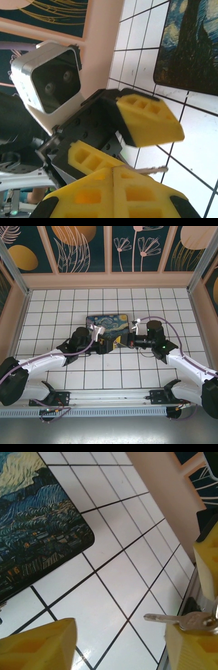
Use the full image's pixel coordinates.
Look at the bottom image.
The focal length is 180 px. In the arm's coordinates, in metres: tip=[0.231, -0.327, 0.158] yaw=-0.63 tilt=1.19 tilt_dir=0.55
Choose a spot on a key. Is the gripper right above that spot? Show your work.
Key: pixel (187, 621)
Where the gripper would land: (23, 651)
Offset right in the image: about 0.009 m
Offset up in the image: about -0.002 m
Image right, in the arm's axes = (cos(yaw), sin(yaw)) = (cos(-0.63), sin(-0.63)) = (0.808, -0.589)
Image up, in the arm's axes = (-sin(yaw), cos(yaw)) = (0.589, 0.808)
Move = offset right * image right + offset up * image up = 0.009 * (0.808, -0.589) + (-0.002) * (0.589, 0.808) = (0.006, -0.007) m
Target = tip + move = (0.231, -0.327) + (0.006, -0.007) = (0.237, -0.334) m
Length of the move = sqrt(0.006^2 + (-0.007)^2) = 0.009 m
Lined up (within 0.02 m)? 0.009 < 0.02, so yes
